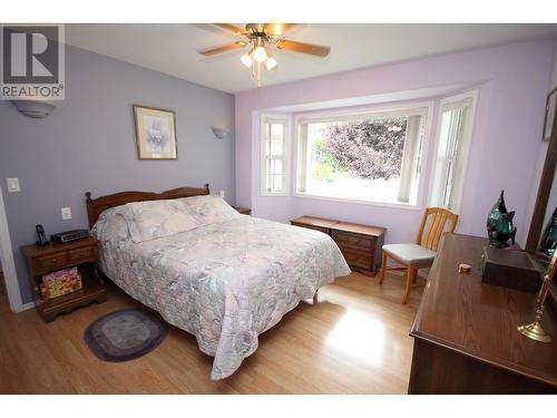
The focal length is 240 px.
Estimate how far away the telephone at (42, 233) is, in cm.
211.3
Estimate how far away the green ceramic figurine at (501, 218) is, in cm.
153.3
